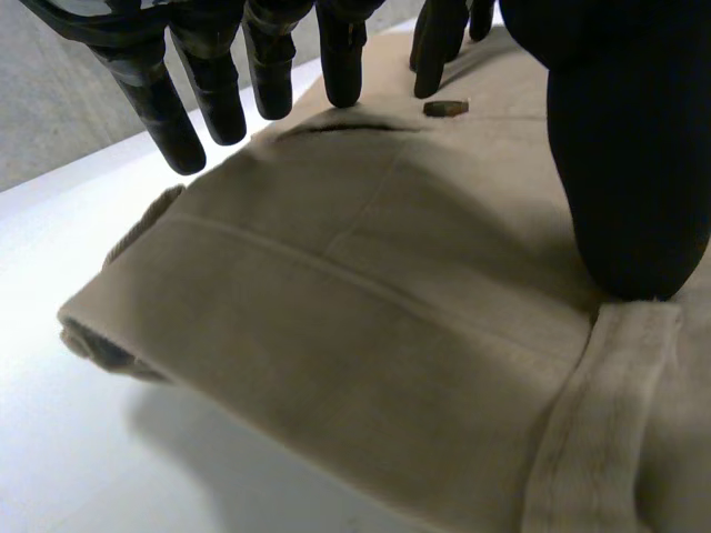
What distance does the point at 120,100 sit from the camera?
55.6 cm

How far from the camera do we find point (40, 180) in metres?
0.50

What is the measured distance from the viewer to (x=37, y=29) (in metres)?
0.49

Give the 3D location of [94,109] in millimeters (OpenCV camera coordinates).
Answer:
(-328, -202, 542)

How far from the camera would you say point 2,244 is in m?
0.32

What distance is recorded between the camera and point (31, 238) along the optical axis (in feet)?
1.04

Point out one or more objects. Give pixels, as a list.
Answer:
- cloth (334,289)
- dark button (447,108)
- pocket slit (334,127)

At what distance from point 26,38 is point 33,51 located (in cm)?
1.3

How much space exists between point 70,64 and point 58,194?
0.21 metres

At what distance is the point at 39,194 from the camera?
0.43m

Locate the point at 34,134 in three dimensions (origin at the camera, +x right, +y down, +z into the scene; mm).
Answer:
(-382, -161, 513)

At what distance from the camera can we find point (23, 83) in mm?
493

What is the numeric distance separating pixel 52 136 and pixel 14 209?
0.525 ft

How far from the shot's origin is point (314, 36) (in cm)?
69.3
